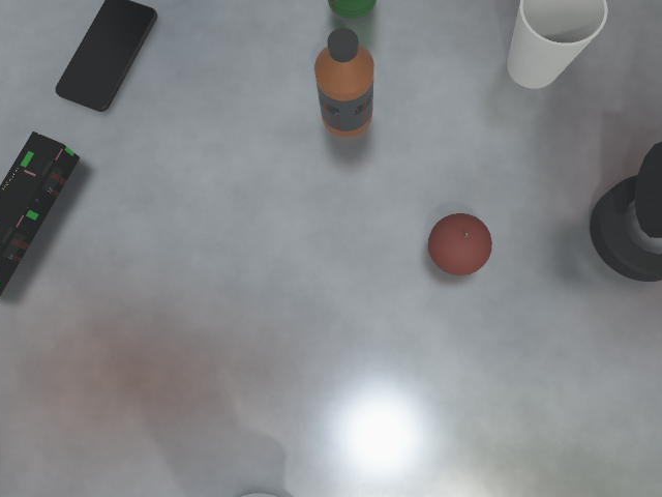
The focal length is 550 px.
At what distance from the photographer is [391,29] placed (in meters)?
0.706

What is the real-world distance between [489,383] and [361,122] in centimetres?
32.6

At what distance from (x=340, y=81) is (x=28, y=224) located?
397 millimetres

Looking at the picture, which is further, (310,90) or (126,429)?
(310,90)

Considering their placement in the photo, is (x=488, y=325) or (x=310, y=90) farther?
(x=310, y=90)

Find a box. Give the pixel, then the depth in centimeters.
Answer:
(12, 217), 62.8 centimeters

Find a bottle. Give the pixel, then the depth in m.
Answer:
[344, 84], 0.567 m

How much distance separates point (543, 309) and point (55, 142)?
590 millimetres

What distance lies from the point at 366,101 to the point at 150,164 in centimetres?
27.6

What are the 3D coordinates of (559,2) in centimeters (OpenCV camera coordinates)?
(25.7, -27.6, 62.2)

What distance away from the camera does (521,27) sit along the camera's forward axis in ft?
1.929

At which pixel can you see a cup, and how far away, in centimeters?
(553, 24), 65.0 centimeters

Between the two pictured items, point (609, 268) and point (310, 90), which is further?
point (310, 90)

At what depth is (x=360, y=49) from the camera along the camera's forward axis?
0.563 m

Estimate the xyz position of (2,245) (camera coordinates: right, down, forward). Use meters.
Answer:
(-0.367, -0.003, 0.621)

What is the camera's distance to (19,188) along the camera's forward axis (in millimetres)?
637

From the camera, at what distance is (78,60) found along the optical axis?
2.334 ft

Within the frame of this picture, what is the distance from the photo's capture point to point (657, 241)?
0.556 meters

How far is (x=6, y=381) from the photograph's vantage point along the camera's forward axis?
2.050ft

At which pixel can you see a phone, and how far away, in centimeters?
(107,54), 71.1 centimeters

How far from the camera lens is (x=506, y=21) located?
2.295 feet
